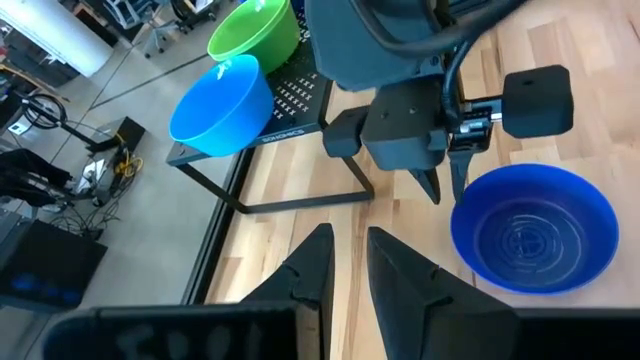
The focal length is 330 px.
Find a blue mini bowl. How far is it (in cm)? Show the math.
Location: (534, 223)
Edges: (535, 164), (535, 293)
Apparent span = 293 - 164 = 129 px
Actual span ≈ 11.3 cm
Depth = focal length × actual span / apparent span = 330 × 11.3 / 129 = 28.9 cm
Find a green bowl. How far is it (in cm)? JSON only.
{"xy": [265, 41], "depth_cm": 36.0}
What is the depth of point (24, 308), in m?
2.034
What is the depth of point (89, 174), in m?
2.911
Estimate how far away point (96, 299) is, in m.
2.117
